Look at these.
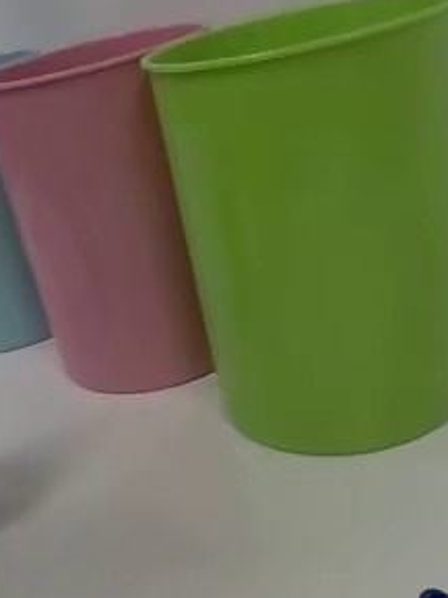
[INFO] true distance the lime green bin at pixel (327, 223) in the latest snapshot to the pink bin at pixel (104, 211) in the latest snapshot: 16.4 centimeters
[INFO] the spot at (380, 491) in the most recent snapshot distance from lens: 43.2 centimeters
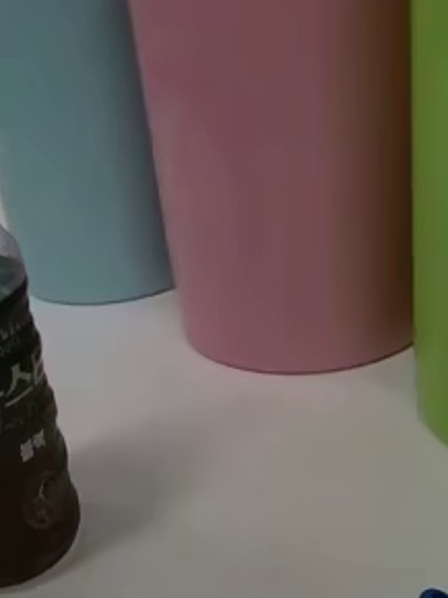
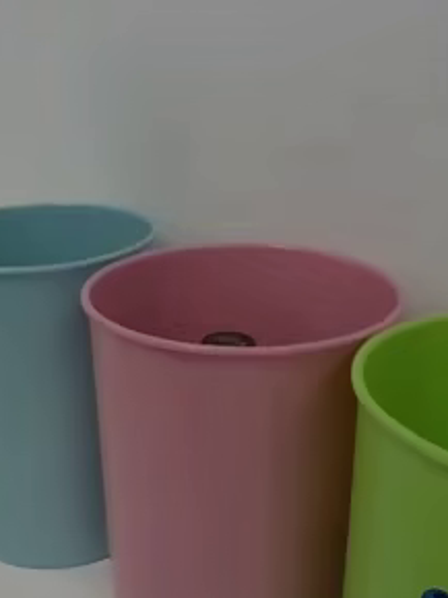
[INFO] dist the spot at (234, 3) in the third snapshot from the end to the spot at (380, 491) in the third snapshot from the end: 34.7 centimeters
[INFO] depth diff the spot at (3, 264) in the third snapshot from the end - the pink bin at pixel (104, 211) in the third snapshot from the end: 13.1 centimeters
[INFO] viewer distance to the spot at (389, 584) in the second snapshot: 29.8 centimeters
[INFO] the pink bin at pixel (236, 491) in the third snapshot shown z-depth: 38.5 centimeters
